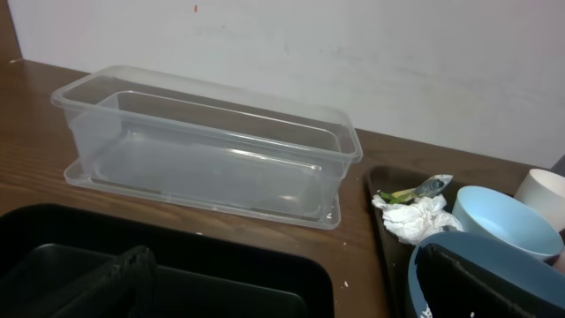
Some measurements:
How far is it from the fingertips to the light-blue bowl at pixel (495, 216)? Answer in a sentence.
Measured at the fingertips, my distance to the light-blue bowl at pixel (495, 216) is 42.6 centimetres.
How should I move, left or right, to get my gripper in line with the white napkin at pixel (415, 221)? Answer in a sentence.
To reach the white napkin, the hand has to go right.
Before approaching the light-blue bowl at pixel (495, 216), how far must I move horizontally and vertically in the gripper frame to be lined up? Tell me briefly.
It's 29.6 centimetres right and 17.4 centimetres down.
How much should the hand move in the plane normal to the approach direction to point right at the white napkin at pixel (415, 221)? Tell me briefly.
Move 16.0 centimetres right and 14.8 centimetres down.
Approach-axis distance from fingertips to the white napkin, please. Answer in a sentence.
The approach-axis offset between the TCP and the white napkin is 20.9 centimetres.
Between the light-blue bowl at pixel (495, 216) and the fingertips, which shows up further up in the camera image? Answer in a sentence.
The light-blue bowl at pixel (495, 216) is further up in the camera image.
